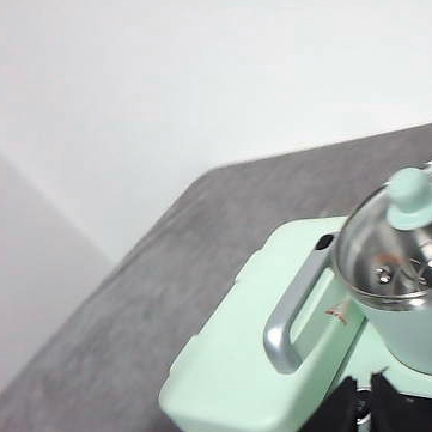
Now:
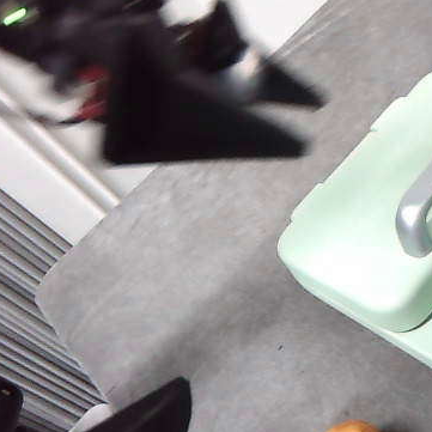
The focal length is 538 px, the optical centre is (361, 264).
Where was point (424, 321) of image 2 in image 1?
hidden
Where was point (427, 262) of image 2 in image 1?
[298, 376]
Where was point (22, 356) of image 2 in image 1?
out of view
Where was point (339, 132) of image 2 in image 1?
[210, 293]
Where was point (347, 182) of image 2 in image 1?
[219, 327]
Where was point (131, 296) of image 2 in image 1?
out of view
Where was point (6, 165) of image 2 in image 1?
out of view
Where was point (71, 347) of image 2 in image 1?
out of view
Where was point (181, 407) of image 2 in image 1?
on the gripper
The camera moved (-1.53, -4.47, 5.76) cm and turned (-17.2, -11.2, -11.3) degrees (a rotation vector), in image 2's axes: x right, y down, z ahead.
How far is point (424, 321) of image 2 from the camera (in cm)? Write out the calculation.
In image 1: hidden, so can't triangulate
Estimated depth ≈ 39.9 cm
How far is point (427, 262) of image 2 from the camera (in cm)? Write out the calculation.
In image 1: (298, 376)
Lens distortion: small
With the camera's turn undone = (298, 376) rotated by (17.2, 11.2, 11.3) degrees = (399, 209)
Disparity in y = 209 - 262 = -53 px
Pixels from centre = 209 - 264 = -55 px
Depth = (focal length × move down - pixels from centre × move ahead) / disparity = (538 × (-4.47) - (-55) × 5.76) / (-53) = (-2404.86 - (-316.8)) / (-53) = -2088.06 / (-53) = 39.4 cm
